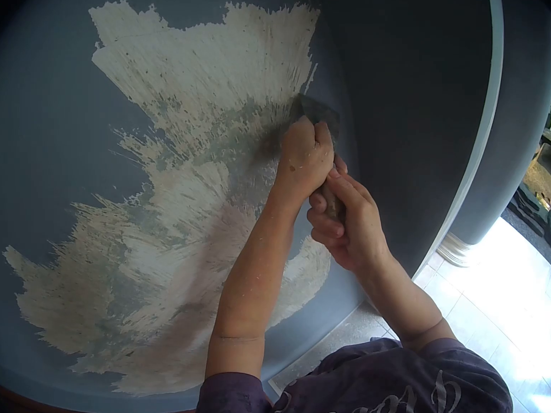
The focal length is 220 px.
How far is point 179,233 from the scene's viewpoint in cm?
26.0

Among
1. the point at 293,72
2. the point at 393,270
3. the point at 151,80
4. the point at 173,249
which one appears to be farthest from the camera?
the point at 173,249

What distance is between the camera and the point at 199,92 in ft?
0.608

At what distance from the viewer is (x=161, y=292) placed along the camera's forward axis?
0.282 metres

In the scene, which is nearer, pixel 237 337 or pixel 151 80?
pixel 151 80

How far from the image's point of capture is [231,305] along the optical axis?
24.5cm

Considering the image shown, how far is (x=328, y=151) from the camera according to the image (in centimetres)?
21.9

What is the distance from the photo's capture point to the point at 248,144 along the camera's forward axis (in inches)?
10.00

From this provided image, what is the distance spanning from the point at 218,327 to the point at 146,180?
0.202 meters

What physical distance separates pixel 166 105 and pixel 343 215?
207mm

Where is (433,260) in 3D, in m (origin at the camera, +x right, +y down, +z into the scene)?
(1.263, 0.419, 1.378)

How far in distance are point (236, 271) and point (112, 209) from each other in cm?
16.3

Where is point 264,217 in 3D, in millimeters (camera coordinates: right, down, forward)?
(-11, 11, 232)

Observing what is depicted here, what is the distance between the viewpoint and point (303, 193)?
0.218 m

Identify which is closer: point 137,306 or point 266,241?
point 266,241

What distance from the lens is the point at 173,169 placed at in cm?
21.4

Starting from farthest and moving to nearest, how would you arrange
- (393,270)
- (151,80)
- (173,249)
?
(173,249), (393,270), (151,80)

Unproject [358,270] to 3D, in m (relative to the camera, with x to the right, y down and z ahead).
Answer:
(0.090, 0.069, 0.217)

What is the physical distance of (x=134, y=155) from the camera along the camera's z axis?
17.9cm

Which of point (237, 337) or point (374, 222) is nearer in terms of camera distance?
point (374, 222)

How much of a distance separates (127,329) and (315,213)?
36.8 centimetres

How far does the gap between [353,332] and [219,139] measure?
1619mm

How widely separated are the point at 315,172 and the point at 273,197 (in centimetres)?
5.0
